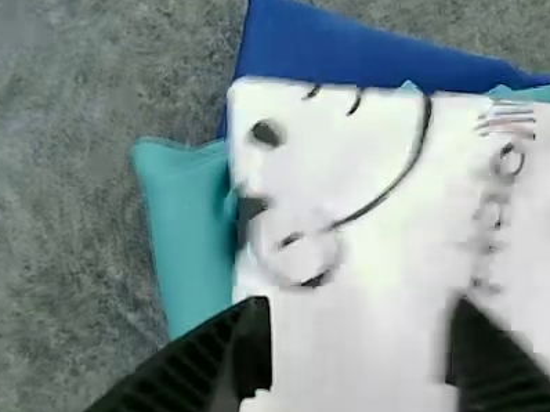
(1) Work out how far the spot at column 87, row 166 is from the camera's viewpoint. [inches]
Solution: Around 8.6 in
(2) Tell me the distance from the camera to the spot at column 90, row 292. [inches]
Solution: Around 8.4 in
(3) Say the depth of the spot at column 6, row 112. [inches]
Solution: Around 8.6 in
(4) Estimate the distance that separates the spot at column 162, row 380 and the spot at column 279, row 29. [inches]
Solution: Around 6.2 in
(5) I need the actual distance from the spot at column 87, row 166 to the spot at column 174, row 138, not the on-screen one. [inches]
Solution: Around 1.2 in
